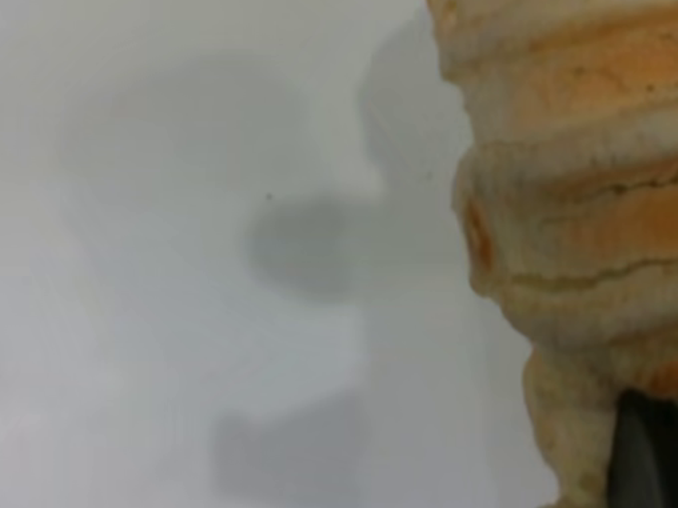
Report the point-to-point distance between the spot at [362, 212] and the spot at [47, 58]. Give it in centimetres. approximately 11.1 cm
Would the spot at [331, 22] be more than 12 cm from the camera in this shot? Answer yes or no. yes
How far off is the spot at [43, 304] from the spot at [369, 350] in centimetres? approximately 10.4 cm
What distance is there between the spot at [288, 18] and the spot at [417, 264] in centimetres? approximately 8.8 cm
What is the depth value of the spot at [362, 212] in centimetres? approximately 25.7 cm
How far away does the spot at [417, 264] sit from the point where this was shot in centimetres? approximately 25.5 cm
